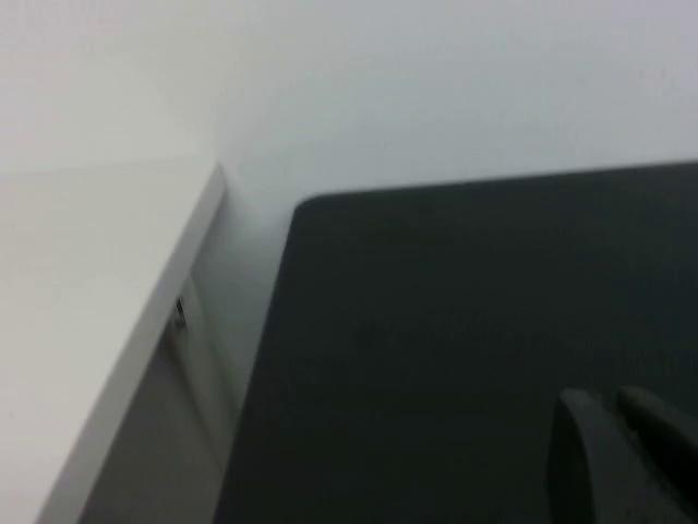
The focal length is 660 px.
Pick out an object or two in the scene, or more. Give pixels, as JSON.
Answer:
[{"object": "white ledge", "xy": [99, 329]}]

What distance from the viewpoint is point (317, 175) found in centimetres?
58.9

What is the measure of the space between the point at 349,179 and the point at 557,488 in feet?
1.620

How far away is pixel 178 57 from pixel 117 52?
1.92 inches

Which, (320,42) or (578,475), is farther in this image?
(320,42)

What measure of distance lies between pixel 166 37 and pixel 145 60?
0.027 meters

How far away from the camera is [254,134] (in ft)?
1.873

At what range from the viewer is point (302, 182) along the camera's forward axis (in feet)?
1.947

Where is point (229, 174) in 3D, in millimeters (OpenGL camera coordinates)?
(-100, 87, -591)

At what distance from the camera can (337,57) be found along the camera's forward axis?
1.729 ft

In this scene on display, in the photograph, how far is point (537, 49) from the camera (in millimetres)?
526

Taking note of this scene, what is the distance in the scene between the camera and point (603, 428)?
0.317 feet

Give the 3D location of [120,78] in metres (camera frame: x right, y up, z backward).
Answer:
(-0.181, 0.158, -0.544)

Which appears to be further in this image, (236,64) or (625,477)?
(236,64)

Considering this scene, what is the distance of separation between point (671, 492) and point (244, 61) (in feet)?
1.657

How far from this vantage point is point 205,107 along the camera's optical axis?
0.557 meters

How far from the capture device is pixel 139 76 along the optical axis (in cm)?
54.3
